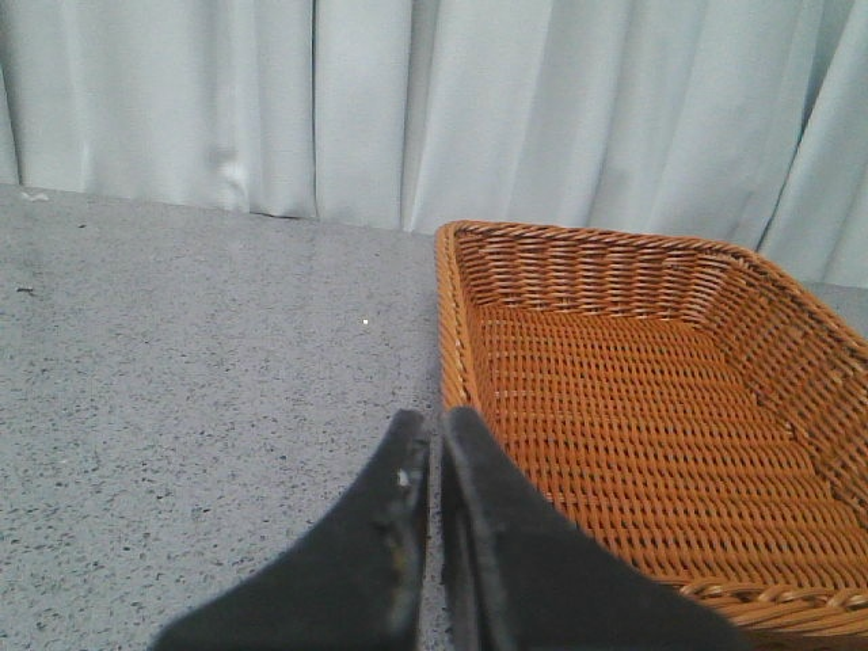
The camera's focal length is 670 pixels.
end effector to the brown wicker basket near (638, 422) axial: 23.3 cm.
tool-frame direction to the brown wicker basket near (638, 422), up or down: Down.
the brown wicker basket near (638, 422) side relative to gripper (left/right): Right.
